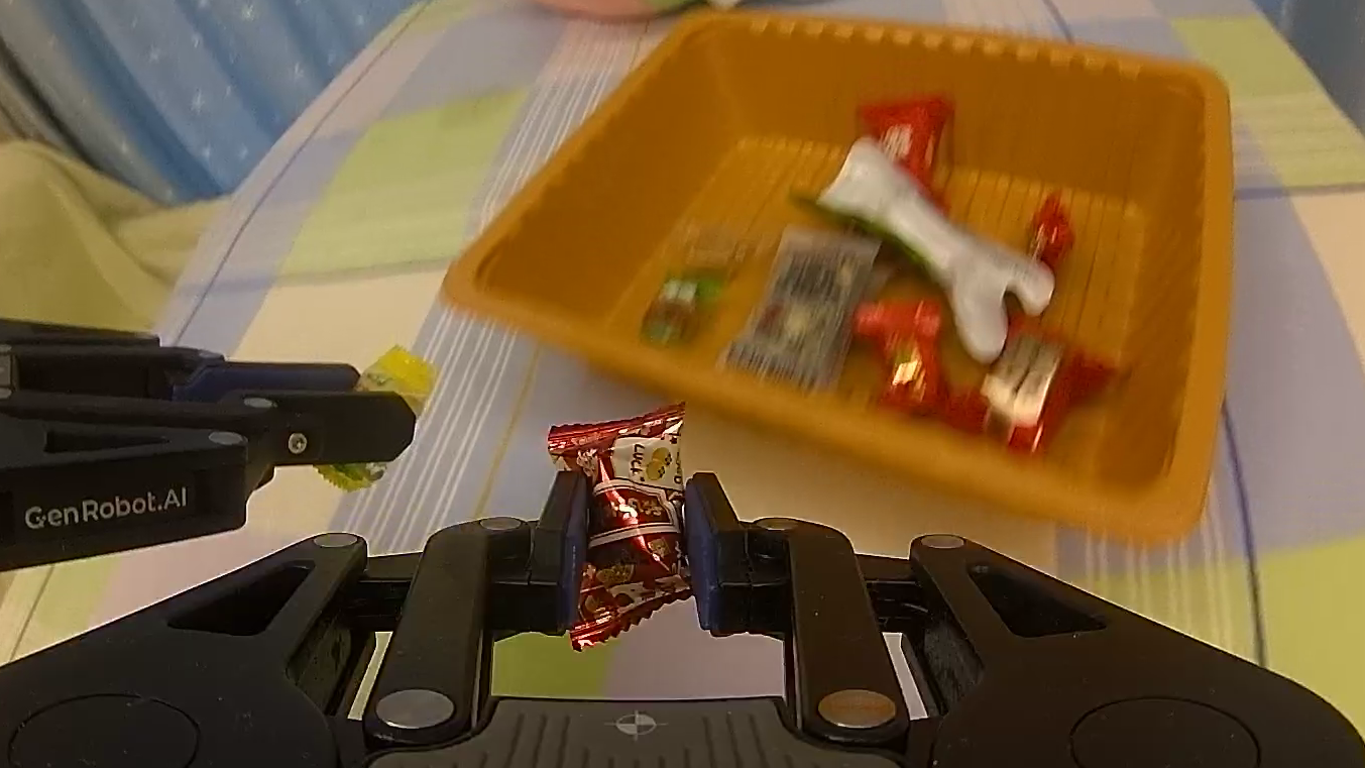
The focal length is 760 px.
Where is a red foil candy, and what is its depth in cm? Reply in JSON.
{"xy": [633, 522], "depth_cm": 13.7}
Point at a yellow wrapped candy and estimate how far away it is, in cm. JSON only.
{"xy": [401, 372], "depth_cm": 20.9}
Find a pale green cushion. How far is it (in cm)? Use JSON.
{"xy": [22, 229], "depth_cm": 97.8}
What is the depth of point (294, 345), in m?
0.41
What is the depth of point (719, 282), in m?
0.33
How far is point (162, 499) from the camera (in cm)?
11.8
